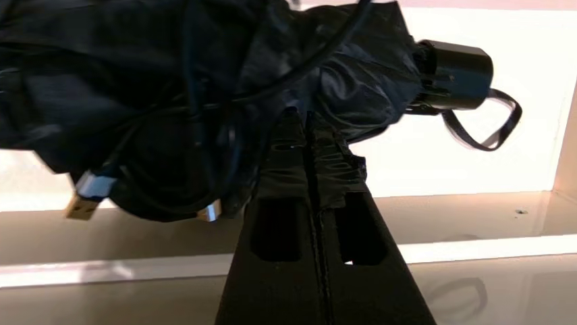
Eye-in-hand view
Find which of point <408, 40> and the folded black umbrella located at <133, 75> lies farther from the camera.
Point <408, 40>.

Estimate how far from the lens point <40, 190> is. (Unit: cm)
24.8 centimetres.

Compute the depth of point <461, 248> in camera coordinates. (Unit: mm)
251 millimetres.

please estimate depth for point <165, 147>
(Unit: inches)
6.9 inches.

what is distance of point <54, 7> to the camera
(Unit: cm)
15.3 centimetres.

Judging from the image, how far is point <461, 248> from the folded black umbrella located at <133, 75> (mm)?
199 millimetres.

